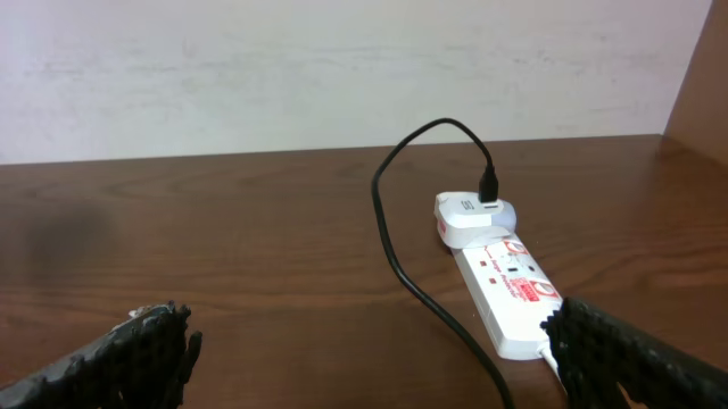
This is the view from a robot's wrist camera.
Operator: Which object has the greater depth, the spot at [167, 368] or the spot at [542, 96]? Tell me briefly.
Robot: The spot at [542, 96], by depth.
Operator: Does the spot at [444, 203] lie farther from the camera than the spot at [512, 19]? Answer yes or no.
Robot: No
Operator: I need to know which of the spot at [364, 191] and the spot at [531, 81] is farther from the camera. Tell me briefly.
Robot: The spot at [531, 81] lies farther out.
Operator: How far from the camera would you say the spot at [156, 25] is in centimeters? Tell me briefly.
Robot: That's 50.2 cm.
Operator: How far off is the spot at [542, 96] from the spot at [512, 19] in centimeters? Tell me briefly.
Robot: Looks like 13.2 cm.
